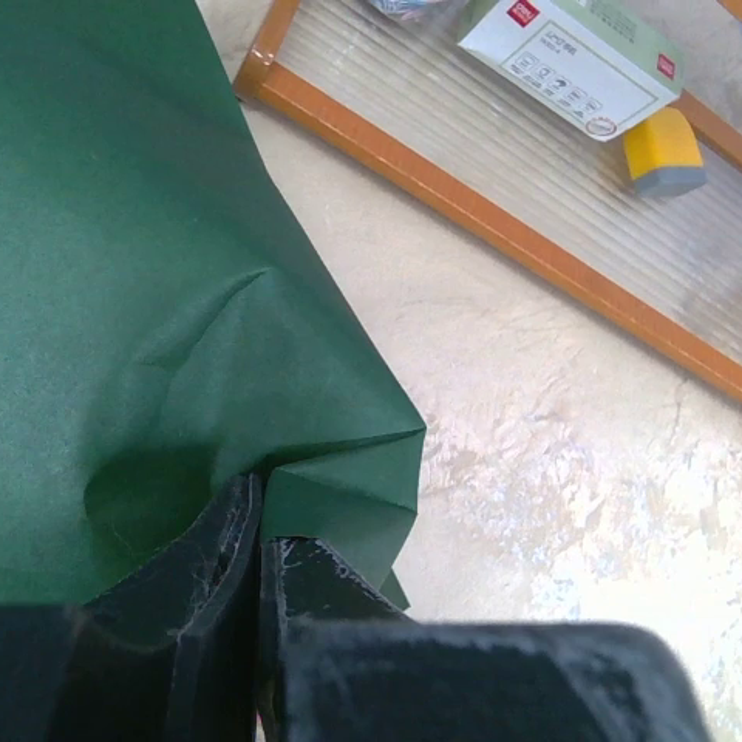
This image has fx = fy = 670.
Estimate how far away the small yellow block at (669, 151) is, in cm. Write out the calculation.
Physical size ≈ 4.2 cm
Opposite edges: (628, 165), (696, 143)
Apparent size = √((696 − 628)² + (165 − 143)²) = 71 px
Distance from the camera = focal length × physical size / apparent size = 670 × 4.2 / 71 = 39.6 cm
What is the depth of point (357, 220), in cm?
34.8
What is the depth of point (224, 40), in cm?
33.7
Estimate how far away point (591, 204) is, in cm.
40.7
